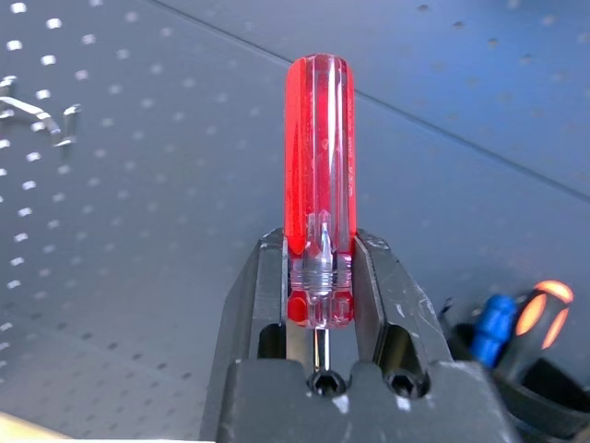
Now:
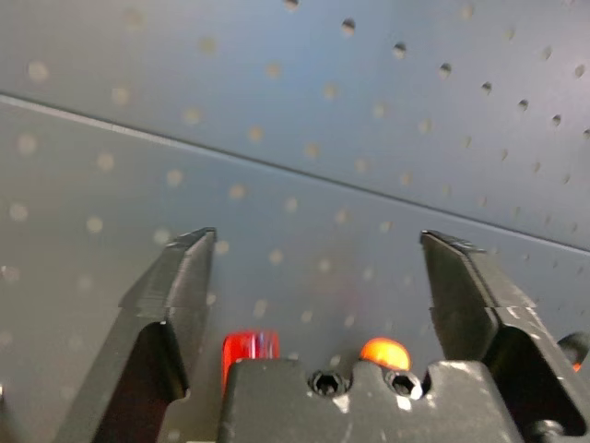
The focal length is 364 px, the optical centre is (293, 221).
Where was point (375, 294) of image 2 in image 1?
[563, 260]
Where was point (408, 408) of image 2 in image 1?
on the gripper
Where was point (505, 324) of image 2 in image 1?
on the gripper
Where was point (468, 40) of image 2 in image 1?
out of view
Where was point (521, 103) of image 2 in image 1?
out of view
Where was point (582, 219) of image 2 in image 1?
out of view
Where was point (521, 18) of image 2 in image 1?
out of view
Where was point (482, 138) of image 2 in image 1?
out of view
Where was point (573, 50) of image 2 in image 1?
out of view
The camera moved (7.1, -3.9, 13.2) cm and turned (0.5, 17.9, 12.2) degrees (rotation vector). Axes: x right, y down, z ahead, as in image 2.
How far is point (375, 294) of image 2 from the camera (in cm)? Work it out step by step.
In image 1: (563, 260)
Lens distortion: small
Corrected for the turn = (563, 260) rotated by (-0.5, -17.9, -12.2) degrees = (419, 219)
Shift in y = 219 - 294 = -75 px
Pixels from centre = 219 - 221 = -2 px
Depth = (focal length · move down - pixels from centre · move ahead) / shift = (364 · (-3.9) - (-2) · 13.2) / (-75) = (-1419.6 - (-26.4)) / (-75) = -1393.2 / (-75) = 18.6 cm
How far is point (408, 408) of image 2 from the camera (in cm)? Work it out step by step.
In image 1: it moves with the camera, so can't triangulate
Depth by eye ≈ 5.7 cm
